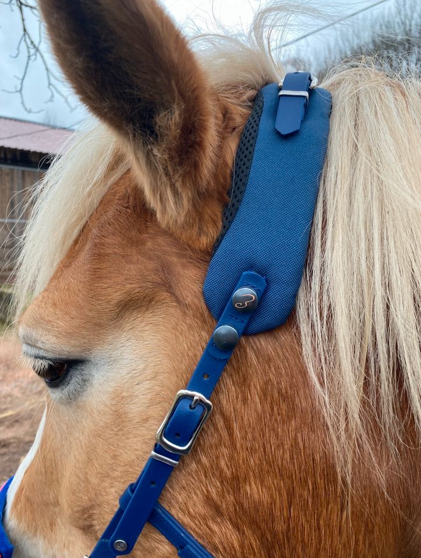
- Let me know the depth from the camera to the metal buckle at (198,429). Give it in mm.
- It's 328mm away.
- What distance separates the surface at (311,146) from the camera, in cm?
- Approximately 34.5cm.
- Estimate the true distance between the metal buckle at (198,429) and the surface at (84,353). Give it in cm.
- Somewhere around 9.1cm.
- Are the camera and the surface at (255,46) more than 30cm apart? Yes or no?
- yes
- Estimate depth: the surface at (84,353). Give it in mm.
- The camera is 353mm from the surface at (84,353).
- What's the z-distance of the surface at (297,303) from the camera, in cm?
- It's about 33.5cm away.
